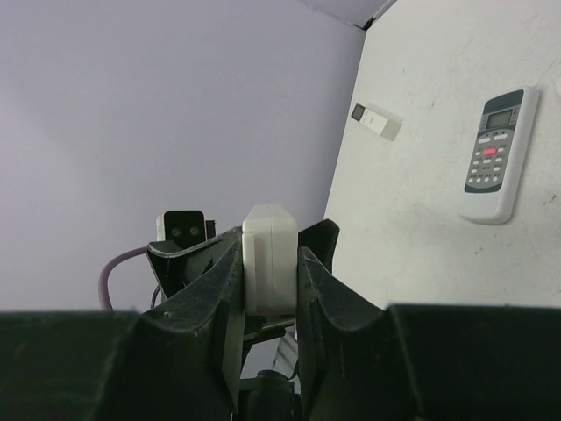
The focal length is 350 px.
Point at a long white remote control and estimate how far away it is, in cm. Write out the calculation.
Pixel: (507, 118)
Edge pixels: (482, 223), (514, 90)
Apparent span = √((514 - 482)² + (223 - 90)²) = 137 px
True span ≈ 13.2 cm
Depth = focal length · true span / apparent span = 350 · 13.2 / 137 = 33.7 cm
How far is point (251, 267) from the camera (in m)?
0.122
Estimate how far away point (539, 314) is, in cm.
3.4
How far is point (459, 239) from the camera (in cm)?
36.6
